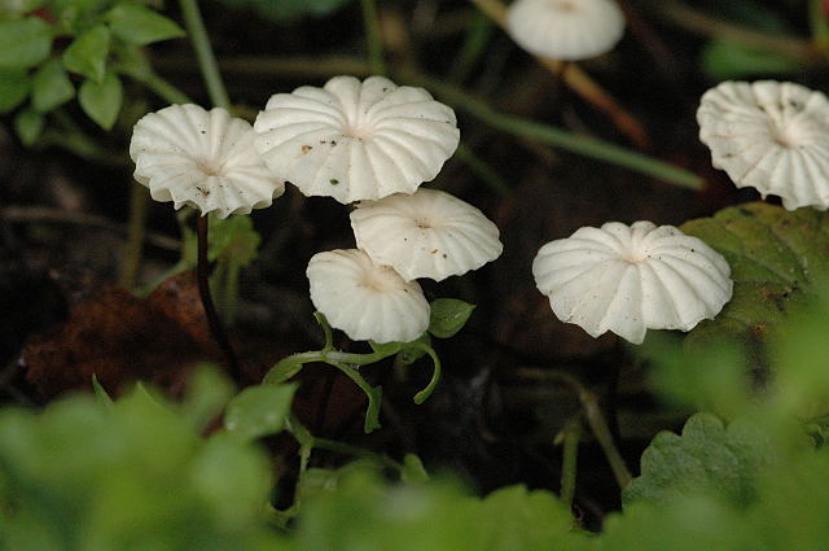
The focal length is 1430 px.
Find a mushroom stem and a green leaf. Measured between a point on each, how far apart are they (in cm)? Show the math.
Mushroom stem: at (209, 301), depth ≈ 9.7 cm
Green leaf: at (702, 463), depth ≈ 8.4 cm
Difference in the image plane ≈ 3.2 cm
Depth difference = 9.7 - 8.4 = 1.3 cm
Straight-line distance = √(difference in the image plane² + depth difference²) = √(3.2² + 1.3²) = 3.5 cm
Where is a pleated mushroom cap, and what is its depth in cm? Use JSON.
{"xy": [355, 139], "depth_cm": 9.1}
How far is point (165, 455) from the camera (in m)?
0.064
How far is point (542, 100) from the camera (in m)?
0.140
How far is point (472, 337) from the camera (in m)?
0.112
